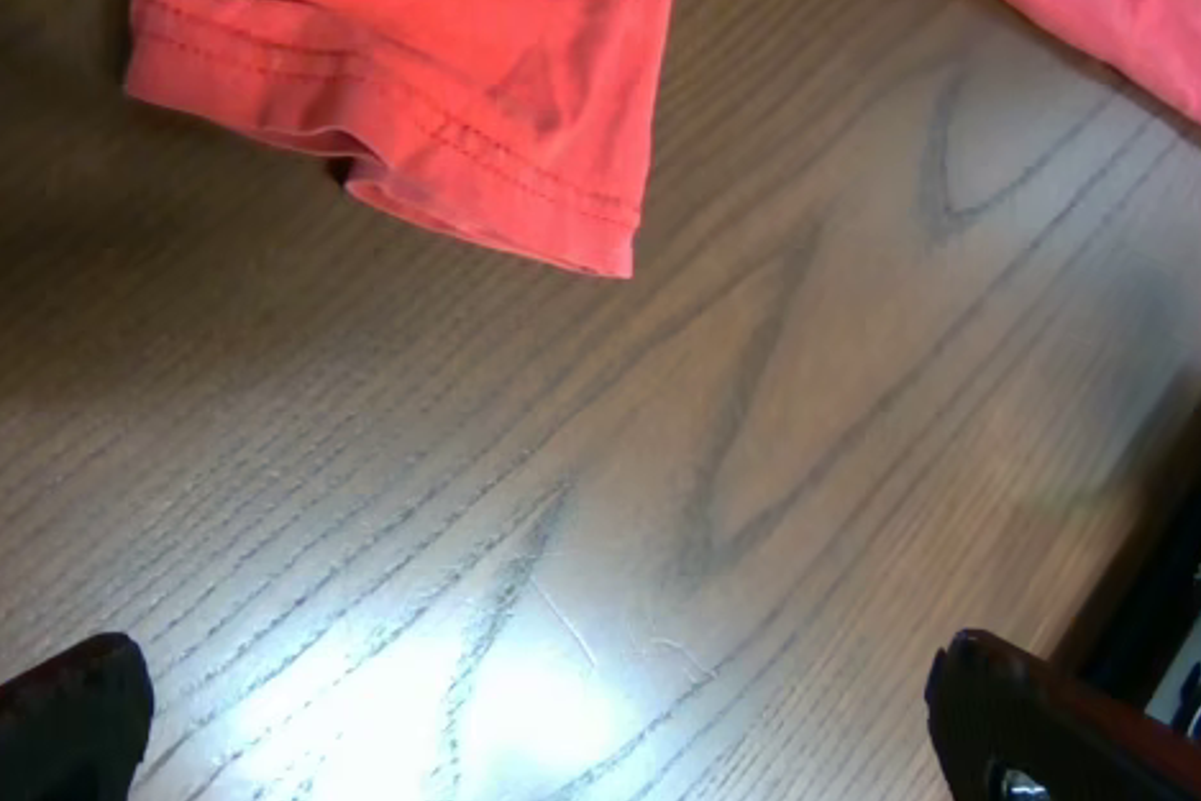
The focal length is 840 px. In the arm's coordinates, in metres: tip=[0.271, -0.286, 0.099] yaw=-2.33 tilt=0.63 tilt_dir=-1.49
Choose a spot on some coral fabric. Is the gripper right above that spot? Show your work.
Coral fabric: pixel (431, 49)
Spot straight below the gripper: (335, 527)
Error right in the image ≈ 0.019 m
Error up in the image ≈ 0.109 m
Image right, in the arm's axes = (cos(yaw), sin(yaw)) = (cos(-2.33), sin(-2.33)) = (-0.688, -0.725)
Image up, in the arm's axes = (-sin(yaw), cos(yaw)) = (0.725, -0.688)
Move = error right × image right + error up × image up = 0.019 × (-0.688, -0.725) + 0.109 × (0.725, -0.688) = (0.066, -0.089) m
Goal = tip + move = (0.271, -0.286) + (0.066, -0.089) = (0.337, -0.375) m
Length of the move = √(0.066² + (-0.089)²) = 0.111 m
Lined up (within 0.02 m)? 0.111 ≥ 0.02, so no
